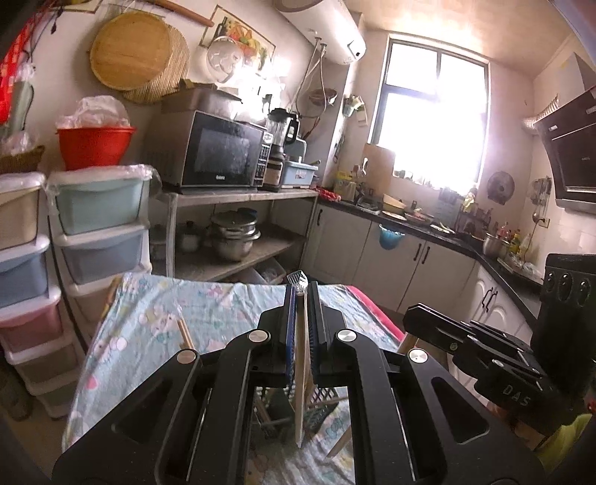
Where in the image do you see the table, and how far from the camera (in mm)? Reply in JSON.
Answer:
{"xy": [157, 317], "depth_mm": 434}

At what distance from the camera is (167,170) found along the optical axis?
67.0cm

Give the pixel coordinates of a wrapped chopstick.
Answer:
(301,373)

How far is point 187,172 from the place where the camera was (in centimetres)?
66.7

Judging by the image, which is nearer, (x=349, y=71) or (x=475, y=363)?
(x=475, y=363)

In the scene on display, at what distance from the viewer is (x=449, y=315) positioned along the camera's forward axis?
4.344 ft

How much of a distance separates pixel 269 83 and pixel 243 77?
9.76 inches

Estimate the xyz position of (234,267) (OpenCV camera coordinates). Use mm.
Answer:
(-288, 137, 1033)

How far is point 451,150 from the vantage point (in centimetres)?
164.3

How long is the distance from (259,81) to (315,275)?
144.6 cm

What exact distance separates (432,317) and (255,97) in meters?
1.49

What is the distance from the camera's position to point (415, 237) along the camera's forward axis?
4.521 ft

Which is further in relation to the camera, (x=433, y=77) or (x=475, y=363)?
(x=433, y=77)

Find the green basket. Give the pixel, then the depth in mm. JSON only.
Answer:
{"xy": [320, 405], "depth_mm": 240}

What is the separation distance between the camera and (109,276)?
0.53 metres

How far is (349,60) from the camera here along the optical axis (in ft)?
4.79

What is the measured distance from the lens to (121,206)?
0.51 m

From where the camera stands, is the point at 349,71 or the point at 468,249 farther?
the point at 349,71

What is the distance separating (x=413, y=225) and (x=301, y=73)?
1.44 meters

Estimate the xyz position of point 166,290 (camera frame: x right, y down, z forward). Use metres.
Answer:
(-0.350, 0.139, 0.533)
